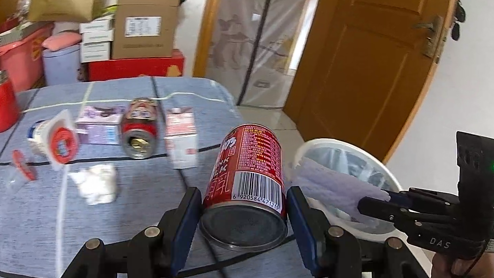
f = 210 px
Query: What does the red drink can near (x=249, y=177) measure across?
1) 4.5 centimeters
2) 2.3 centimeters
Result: 1)
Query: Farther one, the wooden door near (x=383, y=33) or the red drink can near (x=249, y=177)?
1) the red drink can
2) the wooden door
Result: 2)
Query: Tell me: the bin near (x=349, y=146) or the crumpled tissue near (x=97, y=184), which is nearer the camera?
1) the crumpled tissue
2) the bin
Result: 1)
